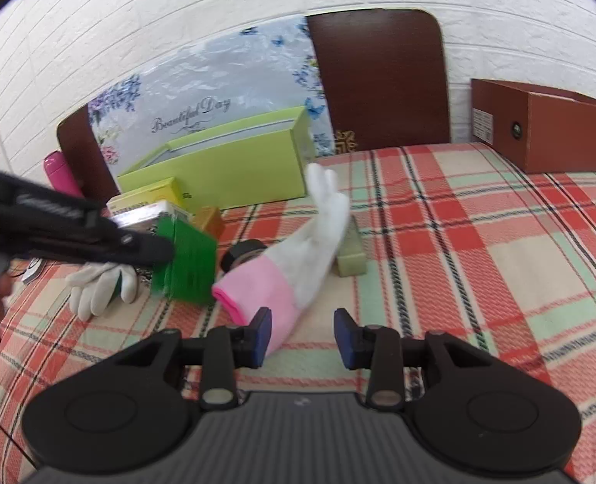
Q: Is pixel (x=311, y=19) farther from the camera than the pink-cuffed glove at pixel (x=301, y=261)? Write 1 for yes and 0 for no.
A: 1
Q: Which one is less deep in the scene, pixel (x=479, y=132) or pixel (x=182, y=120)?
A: Pixel (x=479, y=132).
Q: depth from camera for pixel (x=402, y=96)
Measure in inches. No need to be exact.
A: 16 inches.
